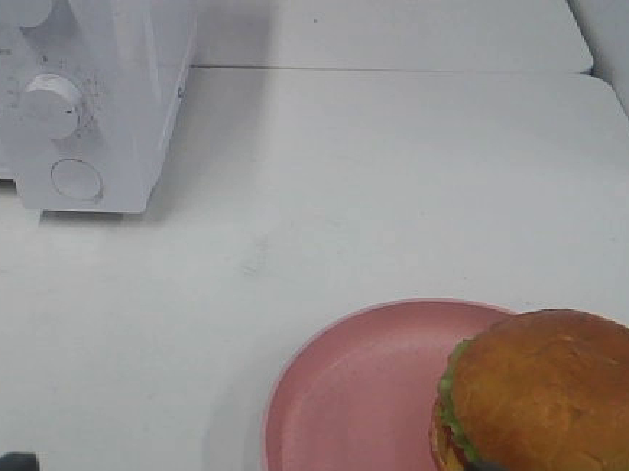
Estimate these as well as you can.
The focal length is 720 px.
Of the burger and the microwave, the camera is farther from the microwave.
